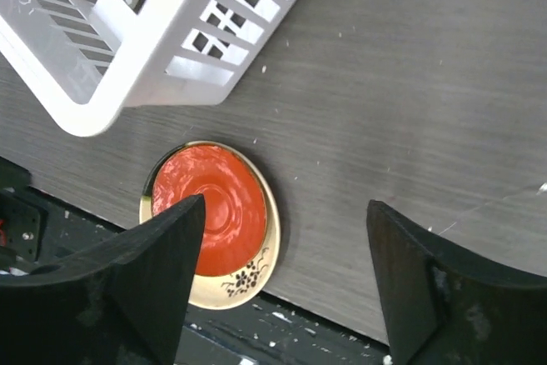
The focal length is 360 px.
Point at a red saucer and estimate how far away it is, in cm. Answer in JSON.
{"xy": [204, 169], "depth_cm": 31.6}
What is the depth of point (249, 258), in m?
0.300
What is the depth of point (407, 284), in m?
0.099
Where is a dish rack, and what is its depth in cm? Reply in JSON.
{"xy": [133, 35], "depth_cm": 17.4}
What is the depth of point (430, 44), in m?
0.256
